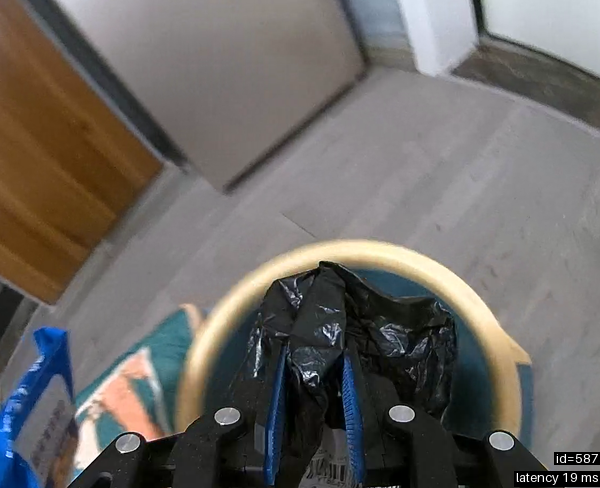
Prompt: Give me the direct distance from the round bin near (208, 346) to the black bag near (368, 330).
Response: about 18.1 centimetres

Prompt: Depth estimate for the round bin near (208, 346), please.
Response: about 26.7 centimetres

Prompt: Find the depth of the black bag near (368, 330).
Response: about 13.2 centimetres

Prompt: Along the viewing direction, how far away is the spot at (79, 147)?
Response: about 71.2 centimetres

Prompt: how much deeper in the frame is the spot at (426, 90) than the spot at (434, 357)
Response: about 63.3 centimetres

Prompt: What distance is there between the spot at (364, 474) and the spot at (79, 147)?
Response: about 94.4 centimetres

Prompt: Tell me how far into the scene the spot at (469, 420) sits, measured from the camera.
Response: about 18.0 centimetres

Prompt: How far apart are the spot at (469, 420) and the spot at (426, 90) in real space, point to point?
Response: about 81.7 centimetres

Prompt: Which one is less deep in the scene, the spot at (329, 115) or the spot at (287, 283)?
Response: the spot at (287, 283)

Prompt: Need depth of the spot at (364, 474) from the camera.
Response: about 6.0 centimetres

